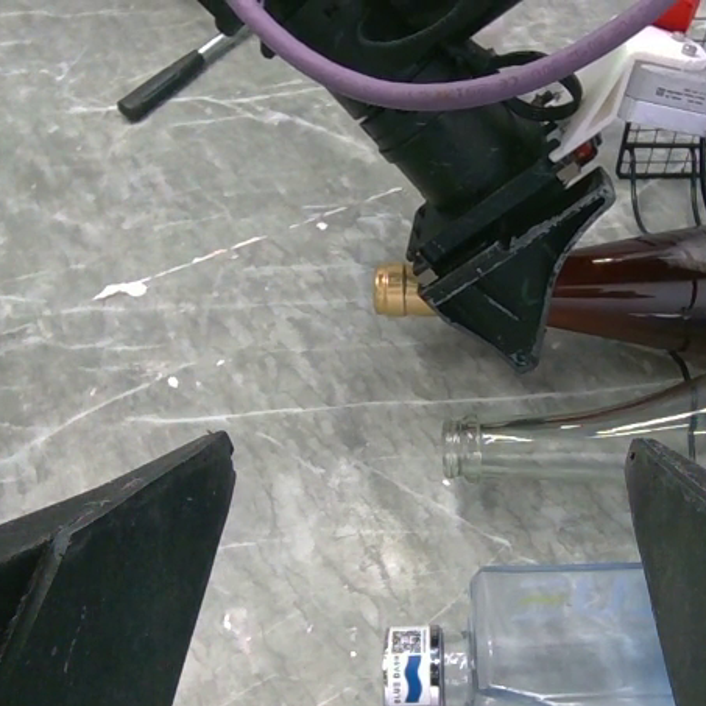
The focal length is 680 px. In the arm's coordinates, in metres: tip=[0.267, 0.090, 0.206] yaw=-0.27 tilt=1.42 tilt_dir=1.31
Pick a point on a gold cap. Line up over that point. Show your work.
Gold cap: at (399, 303)
Where the gripper would land: (445, 631)
Error right in the image ≈ -0.024 m
Error up in the image ≈ 0.152 m
Image right, in the arm's axes = (cos(yaw), sin(yaw)) = (cos(-0.27), sin(-0.27)) = (0.964, -0.267)
Image up, in the arm's axes = (-sin(yaw), cos(yaw)) = (0.267, 0.964)
Move = error right · image right + error up · image up = -0.024 · (0.964, -0.267) + 0.152 · (0.267, 0.964) = (0.017, 0.153) m
Target = tip + move = (0.267, 0.090) + (0.017, 0.153) = (0.284, 0.243) m
Distance to move = √(0.017² + 0.153²) = 0.154 m
Lined up already (within 0.02 m)? 0.154 ≥ 0.02, so no
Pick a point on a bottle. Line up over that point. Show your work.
Bottle: at (552, 674)
Where the gripper would land: (445, 631)
Error right in the image ≈ 0.040 m
Error up in the image ≈ -0.028 m
Image right, in the arm's axes = (cos(yaw), sin(yaw)) = (cos(-0.27), sin(-0.27)) = (0.964, -0.267)
Image up, in the arm's axes = (-sin(yaw), cos(yaw)) = (0.267, 0.964)
Move = error right · image right + error up · image up = 0.040 · (0.964, -0.267) + (-0.028) · (0.267, 0.964) = (0.031, -0.038) m
Target = tip + move = (0.267, 0.090) + (0.031, -0.038) = (0.298, 0.052) m
Distance to move = √(0.031² + (-0.038)²) = 0.049 m
Lined up already (within 0.02 m)? 0.049 ≥ 0.02, so no
